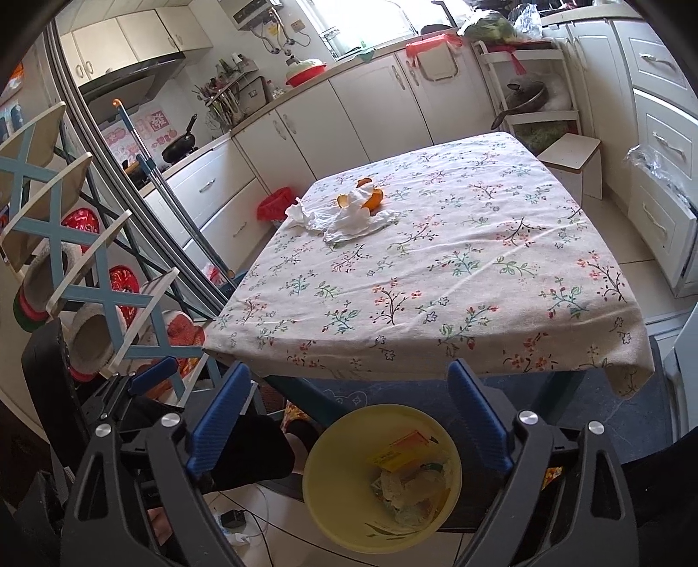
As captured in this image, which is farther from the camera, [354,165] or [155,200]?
[354,165]

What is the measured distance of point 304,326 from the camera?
0.893ft

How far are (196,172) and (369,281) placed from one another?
1410 mm

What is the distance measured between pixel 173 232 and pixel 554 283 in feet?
4.616

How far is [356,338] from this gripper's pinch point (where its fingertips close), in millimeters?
101

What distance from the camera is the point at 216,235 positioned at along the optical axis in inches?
51.70

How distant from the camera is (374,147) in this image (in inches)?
51.06

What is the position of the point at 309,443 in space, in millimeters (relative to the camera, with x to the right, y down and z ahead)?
(-87, 339, 530)

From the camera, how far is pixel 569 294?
15.3 centimetres

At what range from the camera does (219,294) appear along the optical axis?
77.1 cm

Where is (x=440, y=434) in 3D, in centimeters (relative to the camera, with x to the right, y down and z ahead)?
(11.8, 18.3, 29.7)

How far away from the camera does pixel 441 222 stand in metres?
0.302

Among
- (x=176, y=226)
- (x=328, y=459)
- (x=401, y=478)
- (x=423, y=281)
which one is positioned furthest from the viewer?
(x=176, y=226)

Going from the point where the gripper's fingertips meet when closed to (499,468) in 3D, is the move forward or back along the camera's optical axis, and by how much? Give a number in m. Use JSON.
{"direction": "back", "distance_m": 0.075}

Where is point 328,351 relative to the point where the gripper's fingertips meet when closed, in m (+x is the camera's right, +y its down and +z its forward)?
(-0.020, 0.018, 0.112)

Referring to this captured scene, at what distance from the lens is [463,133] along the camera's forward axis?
1083 millimetres

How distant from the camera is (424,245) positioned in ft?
0.932

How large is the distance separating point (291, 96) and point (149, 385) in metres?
1.516

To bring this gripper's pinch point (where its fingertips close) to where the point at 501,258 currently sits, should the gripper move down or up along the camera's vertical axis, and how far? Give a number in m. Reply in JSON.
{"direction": "up", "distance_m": 0.068}

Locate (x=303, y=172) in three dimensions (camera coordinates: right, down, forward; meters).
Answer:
(-0.280, -0.739, 1.522)

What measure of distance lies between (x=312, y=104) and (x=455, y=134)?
76.5 cm

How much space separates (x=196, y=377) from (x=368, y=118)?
135.3 cm

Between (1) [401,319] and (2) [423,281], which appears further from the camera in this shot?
(2) [423,281]

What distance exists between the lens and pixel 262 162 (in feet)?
4.975

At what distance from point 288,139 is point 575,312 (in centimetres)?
161.5

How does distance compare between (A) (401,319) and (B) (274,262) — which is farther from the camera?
(B) (274,262)

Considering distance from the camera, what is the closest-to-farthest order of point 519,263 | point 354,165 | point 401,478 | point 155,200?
point 519,263 → point 401,478 → point 155,200 → point 354,165
